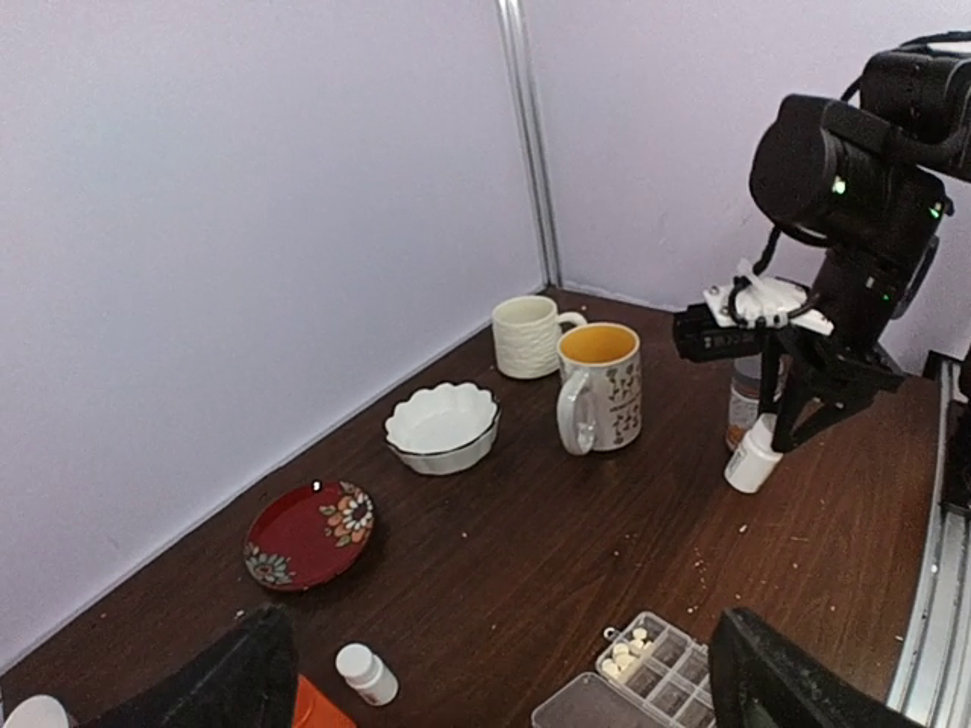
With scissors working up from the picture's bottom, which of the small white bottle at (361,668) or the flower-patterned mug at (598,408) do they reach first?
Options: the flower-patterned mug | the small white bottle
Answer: the small white bottle
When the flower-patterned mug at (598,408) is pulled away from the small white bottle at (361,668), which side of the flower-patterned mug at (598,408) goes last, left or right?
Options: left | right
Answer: left
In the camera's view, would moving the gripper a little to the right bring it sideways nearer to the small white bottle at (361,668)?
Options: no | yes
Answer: no
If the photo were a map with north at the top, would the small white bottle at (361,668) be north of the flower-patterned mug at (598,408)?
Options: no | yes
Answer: no
